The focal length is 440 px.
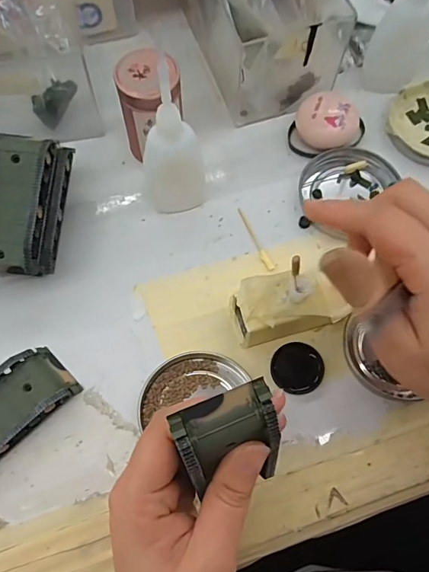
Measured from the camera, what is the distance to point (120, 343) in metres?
0.306

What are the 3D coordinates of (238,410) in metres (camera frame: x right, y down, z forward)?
(0.010, 0.052, 0.173)

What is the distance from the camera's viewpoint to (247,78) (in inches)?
14.34

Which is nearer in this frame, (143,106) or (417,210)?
(417,210)

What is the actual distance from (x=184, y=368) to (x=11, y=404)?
0.376 ft

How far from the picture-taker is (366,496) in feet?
0.851

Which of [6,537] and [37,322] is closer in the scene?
[6,537]

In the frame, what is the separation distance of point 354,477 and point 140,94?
29.6 centimetres

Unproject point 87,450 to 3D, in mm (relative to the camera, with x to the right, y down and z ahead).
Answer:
(-85, 110, 273)

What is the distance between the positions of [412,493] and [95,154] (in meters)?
0.349

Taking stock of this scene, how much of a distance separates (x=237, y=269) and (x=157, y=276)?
0.198 feet

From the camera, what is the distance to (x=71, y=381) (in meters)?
0.290

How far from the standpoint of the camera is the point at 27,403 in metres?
0.273

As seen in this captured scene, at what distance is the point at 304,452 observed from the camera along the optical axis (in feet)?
0.894

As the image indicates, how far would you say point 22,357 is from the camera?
288 millimetres

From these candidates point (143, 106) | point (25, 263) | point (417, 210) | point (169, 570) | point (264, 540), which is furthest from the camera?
point (143, 106)

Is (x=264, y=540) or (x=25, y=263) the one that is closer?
(x=264, y=540)

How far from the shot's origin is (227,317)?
31.6 centimetres

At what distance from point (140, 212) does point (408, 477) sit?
27.4 centimetres

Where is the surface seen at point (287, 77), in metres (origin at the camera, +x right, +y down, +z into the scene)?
(0.058, -0.159, 0.382)

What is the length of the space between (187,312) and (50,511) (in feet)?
0.530

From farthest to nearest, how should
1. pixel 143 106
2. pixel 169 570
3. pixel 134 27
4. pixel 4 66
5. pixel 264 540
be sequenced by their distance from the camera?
pixel 134 27
pixel 4 66
pixel 143 106
pixel 264 540
pixel 169 570

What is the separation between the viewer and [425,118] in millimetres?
400
